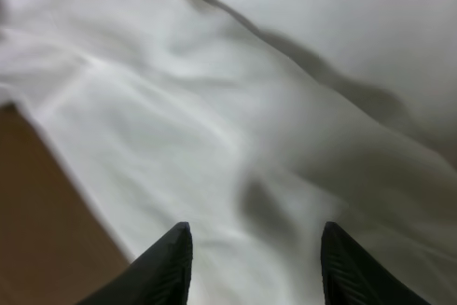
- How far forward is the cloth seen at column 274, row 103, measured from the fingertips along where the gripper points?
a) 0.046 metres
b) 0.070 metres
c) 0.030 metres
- a)
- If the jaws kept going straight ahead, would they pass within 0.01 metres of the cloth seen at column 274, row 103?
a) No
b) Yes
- a)
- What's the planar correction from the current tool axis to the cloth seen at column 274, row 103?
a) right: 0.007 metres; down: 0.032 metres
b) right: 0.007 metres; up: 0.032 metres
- b)
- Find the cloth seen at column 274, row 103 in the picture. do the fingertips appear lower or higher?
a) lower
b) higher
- a)
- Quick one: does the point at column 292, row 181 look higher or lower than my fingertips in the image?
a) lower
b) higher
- b)
